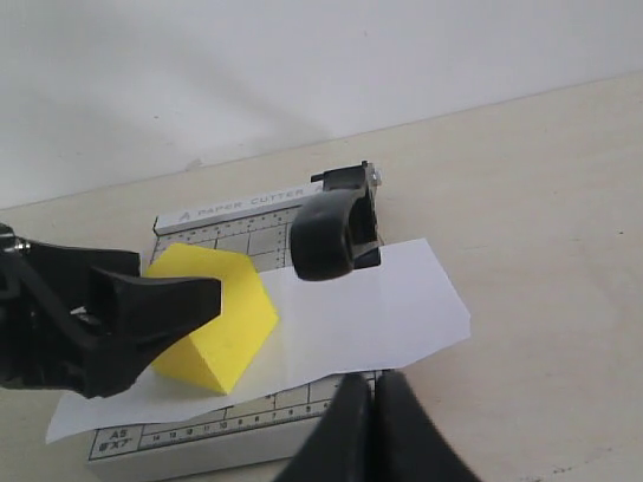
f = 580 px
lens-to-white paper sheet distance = 0.370 meters
